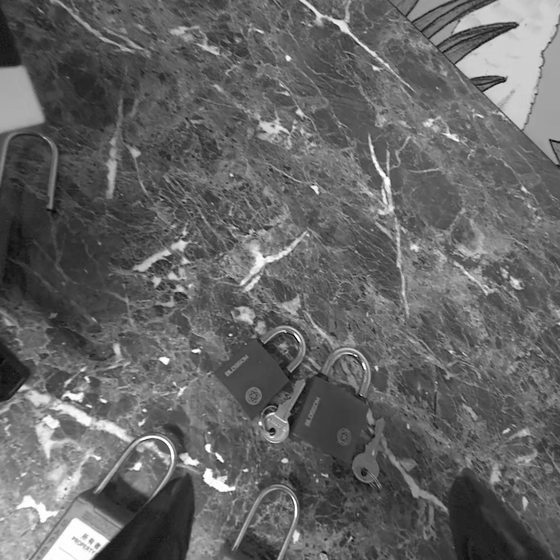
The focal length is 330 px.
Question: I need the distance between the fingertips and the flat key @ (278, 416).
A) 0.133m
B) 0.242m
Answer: A

